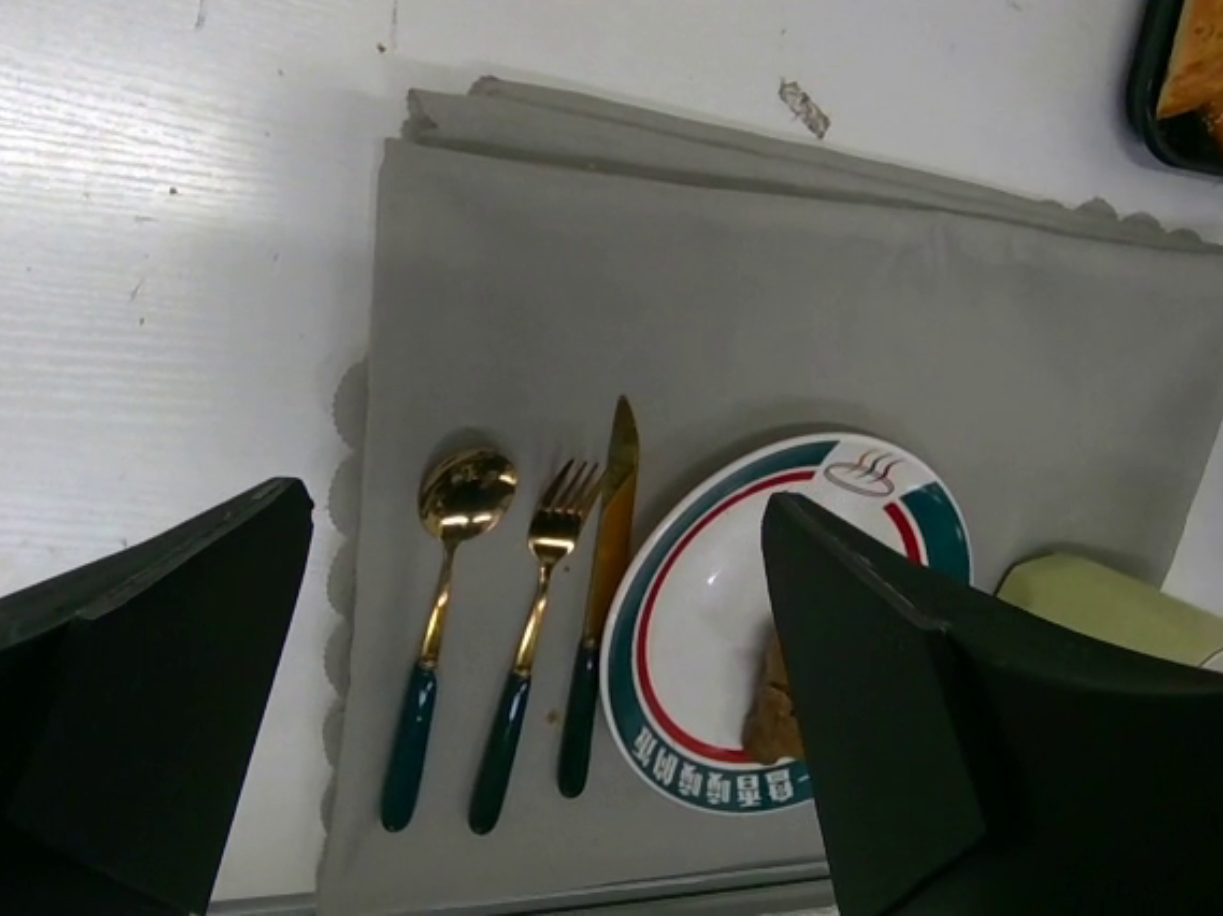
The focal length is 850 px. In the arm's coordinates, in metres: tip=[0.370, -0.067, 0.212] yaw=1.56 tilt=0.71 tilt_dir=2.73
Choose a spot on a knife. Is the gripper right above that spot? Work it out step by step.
Knife: pixel (620, 476)
Going straight down, the gripper lands at: (395, 344)
Offset right in the picture ≈ 0.097 m
Offset up in the picture ≈ -0.065 m
Picture right, in the arm's axes = (cos(yaw), sin(yaw)) = (cos(1.56), sin(1.56)) = (0.011, 1.000)
Picture up, in the arm's axes = (-sin(yaw), cos(yaw)) = (-1.000, 0.011)
Move = offset right * picture right + offset up * picture up = 0.097 * (0.011, 1.000) + (-0.065) * (-1.000, 0.011) = (0.066, 0.096) m
New position = tip + move = (0.370, -0.067) + (0.066, 0.096) = (0.436, 0.029) m
Length of the move = sqrt(0.066^2 + 0.096^2) = 0.116 m
Lined up (within 0.02 m)? 0.116 >= 0.02, so no
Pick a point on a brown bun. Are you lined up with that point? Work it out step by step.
Brown bun: pixel (1213, 50)
Going straight down, the gripper lands at: (395, 344)
Offset right in the picture ≈ 0.350 m
Offset up in the picture ≈ 0.120 m
Picture right, in the arm's axes = (cos(yaw), sin(yaw)) = (cos(1.56), sin(1.56)) = (0.011, 1.000)
Picture up, in the arm's axes = (-sin(yaw), cos(yaw)) = (-1.000, 0.011)
Move = offset right * picture right + offset up * picture up = 0.350 * (0.011, 1.000) + 0.120 * (-1.000, 0.011) = (-0.116, 0.351) m
New position = tip + move = (0.370, -0.067) + (-0.116, 0.351) = (0.254, 0.284) m
Length of the move = sqrt((-0.116)^2 + 0.351^2) = 0.370 m
Lined up (within 0.02 m)? 0.370 >= 0.02, so no
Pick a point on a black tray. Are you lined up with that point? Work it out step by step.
Black tray: pixel (1178, 140)
Going straight down, the gripper lands at: (395, 344)
Offset right in the picture ≈ 0.371 m
Offset up in the picture ≈ 0.085 m
Picture right, in the arm's axes = (cos(yaw), sin(yaw)) = (cos(1.56), sin(1.56)) = (0.011, 1.000)
Picture up, in the arm's axes = (-sin(yaw), cos(yaw)) = (-1.000, 0.011)
Move = offset right * picture right + offset up * picture up = 0.371 * (0.011, 1.000) + 0.085 * (-1.000, 0.011) = (-0.081, 0.372) m
New position = tip + move = (0.370, -0.067) + (-0.081, 0.372) = (0.289, 0.305) m
Length of the move = sqrt((-0.081)^2 + 0.372^2) = 0.381 m
Lined up (within 0.02 m)? 0.381 >= 0.02, so no
